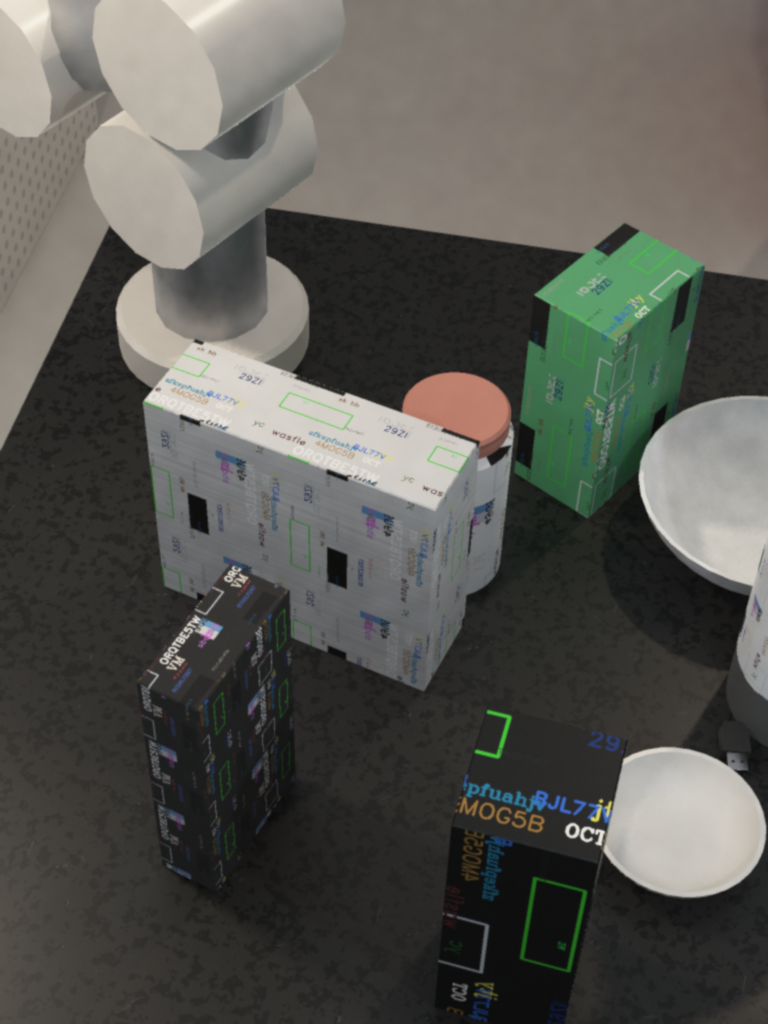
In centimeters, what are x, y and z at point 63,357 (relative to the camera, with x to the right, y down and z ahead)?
(-23.3, -11.2, 127.4)

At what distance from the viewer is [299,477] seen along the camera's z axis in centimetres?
99.0

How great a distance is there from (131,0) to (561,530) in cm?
43.6

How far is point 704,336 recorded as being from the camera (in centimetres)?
130.4

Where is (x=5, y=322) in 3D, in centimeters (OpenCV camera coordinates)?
(-53.1, -26.6, 246.0)

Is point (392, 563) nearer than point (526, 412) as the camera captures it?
Yes

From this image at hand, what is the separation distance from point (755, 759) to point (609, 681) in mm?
101

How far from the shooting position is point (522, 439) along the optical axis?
3.865 ft

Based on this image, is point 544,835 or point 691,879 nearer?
point 544,835

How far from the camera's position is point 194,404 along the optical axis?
1006 millimetres

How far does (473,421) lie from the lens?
1.04 m

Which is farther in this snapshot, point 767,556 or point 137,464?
point 137,464

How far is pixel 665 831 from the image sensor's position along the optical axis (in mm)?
1014

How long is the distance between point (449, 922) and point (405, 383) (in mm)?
493

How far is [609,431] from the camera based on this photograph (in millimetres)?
1127

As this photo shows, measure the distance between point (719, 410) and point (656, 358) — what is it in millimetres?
87

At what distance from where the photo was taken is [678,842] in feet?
3.31
